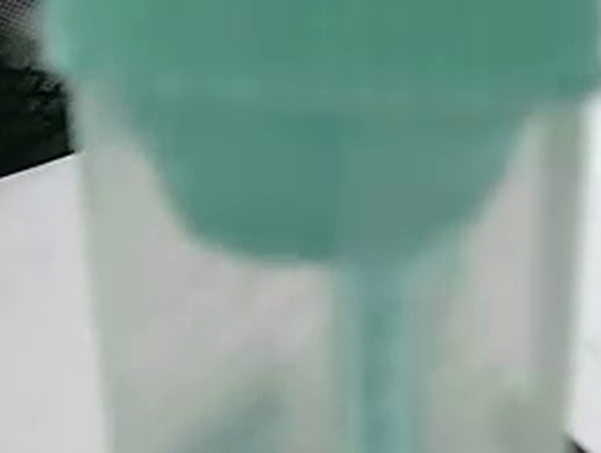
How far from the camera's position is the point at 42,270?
1.496 feet

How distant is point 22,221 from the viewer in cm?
48.9

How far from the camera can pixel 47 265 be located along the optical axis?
1.506ft

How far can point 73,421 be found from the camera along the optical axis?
1.238 ft

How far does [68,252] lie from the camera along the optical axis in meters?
0.466

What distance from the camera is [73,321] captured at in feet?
1.395

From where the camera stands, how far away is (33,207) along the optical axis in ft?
1.633
